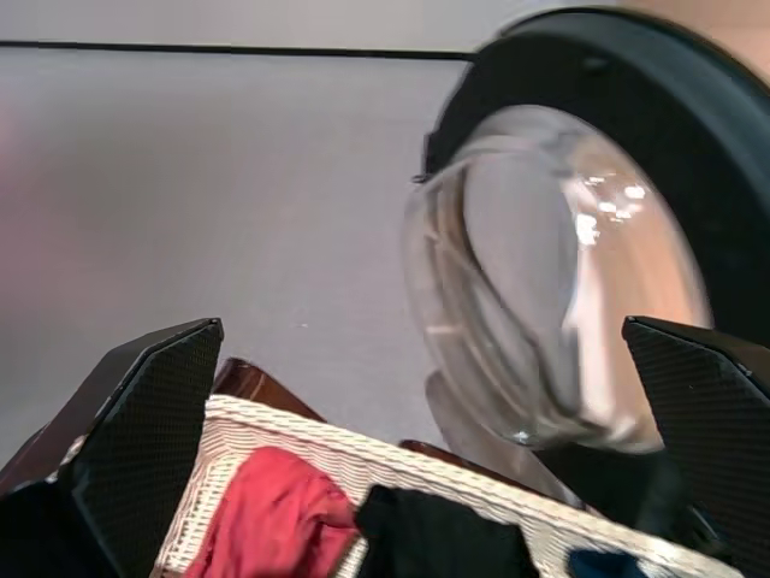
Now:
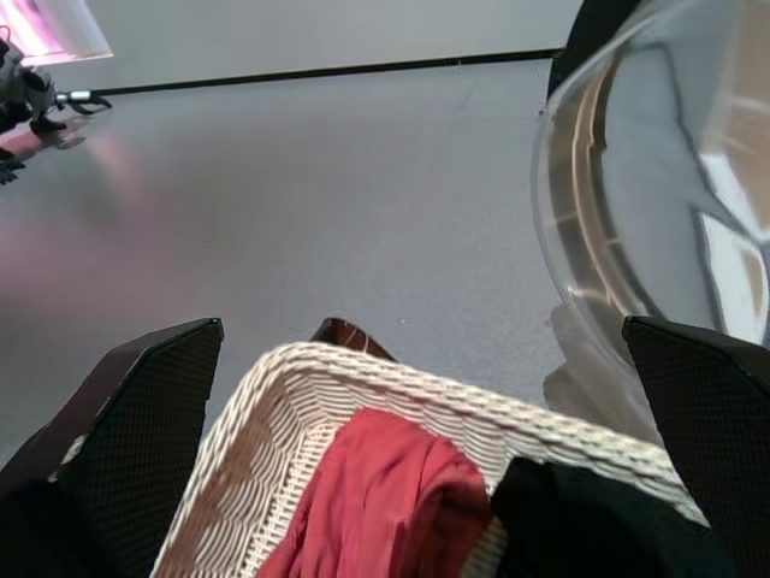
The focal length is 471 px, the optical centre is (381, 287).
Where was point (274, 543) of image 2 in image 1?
[188, 559]
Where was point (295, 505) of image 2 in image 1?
[204, 526]
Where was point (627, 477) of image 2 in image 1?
[451, 493]
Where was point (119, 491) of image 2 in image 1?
on the gripper
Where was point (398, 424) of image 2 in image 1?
[287, 463]
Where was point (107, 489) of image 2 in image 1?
on the gripper
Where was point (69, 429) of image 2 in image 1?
on the gripper
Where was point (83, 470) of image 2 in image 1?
on the gripper
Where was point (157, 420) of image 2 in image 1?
on the gripper
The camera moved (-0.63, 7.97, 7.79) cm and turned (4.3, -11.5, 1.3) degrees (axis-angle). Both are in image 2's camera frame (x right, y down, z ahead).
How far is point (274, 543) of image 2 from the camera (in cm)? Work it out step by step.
Same point in image 1: (188, 559)
Lens distortion: small
Corrected for the turn = (188, 559) rotated by (-4.3, 11.5, -1.3) degrees = (291, 594)
Shift in y = 594 - 543 = 51 px
Pixels from centre = 594 - 287 = 307 px
Depth = (focal length * move down - pixels from centre * move ahead) / shift = (471 * 7.97 - 307 * 7.79) / 51 = (3753.87 - 2391.53) / 51 = 1362.34 / 51 = 26.7 cm
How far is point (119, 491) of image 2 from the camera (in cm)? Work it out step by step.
Same point in image 1: it moves with the camera, so can't triangulate
Depth by eye ~ 6.9 cm
